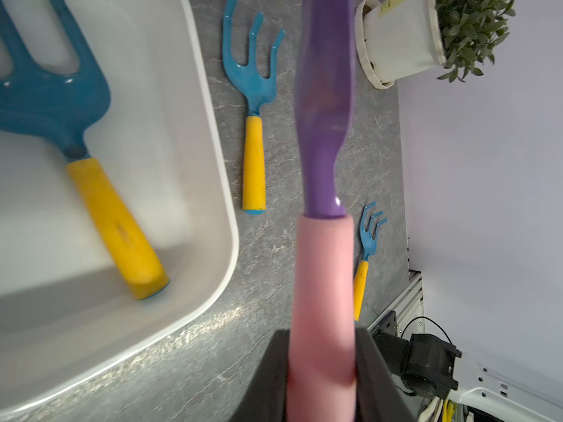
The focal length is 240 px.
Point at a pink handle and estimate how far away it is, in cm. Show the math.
Location: (322, 383)
Edge pixels: (292, 318), (353, 319)
Size in pixels = sqrt((353 - 292)**2 + (319 - 318)**2) = 61 px
True size ~ 1.7 cm
Depth = focal length * true size / size in pixels = 240 * 1.7 / 61 = 6.7 cm
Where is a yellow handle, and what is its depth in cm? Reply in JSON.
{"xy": [139, 266], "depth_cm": 17.2}
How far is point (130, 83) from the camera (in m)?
0.191
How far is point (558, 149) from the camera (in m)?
0.484
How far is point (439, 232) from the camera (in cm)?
64.5
